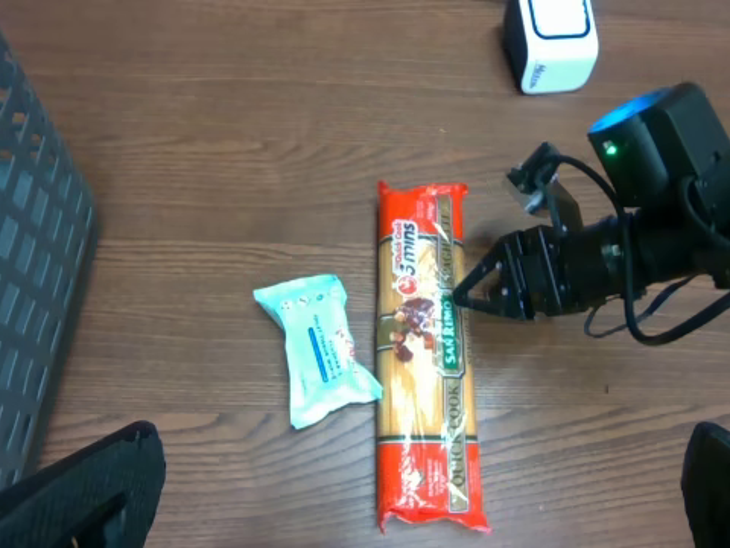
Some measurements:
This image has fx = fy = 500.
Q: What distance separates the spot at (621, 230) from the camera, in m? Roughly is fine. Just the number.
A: 0.33
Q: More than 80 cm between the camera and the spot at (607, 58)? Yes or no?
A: no
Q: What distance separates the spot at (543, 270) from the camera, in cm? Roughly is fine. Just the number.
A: 35
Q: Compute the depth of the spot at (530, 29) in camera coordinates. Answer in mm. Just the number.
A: 536
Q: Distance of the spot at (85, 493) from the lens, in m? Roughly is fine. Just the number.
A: 0.08
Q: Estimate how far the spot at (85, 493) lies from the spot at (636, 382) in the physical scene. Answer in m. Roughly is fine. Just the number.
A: 0.48
